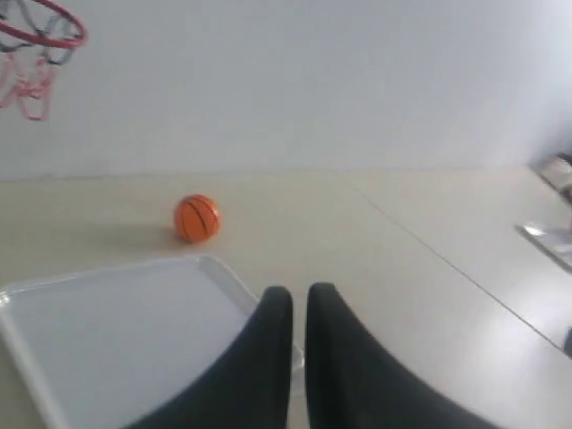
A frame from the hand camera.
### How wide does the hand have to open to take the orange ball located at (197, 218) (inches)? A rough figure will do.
Roughly 2 in.

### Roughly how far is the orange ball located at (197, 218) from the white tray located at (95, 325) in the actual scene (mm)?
I'd say 195 mm.

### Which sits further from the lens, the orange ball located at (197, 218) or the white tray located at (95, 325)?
It's the orange ball.

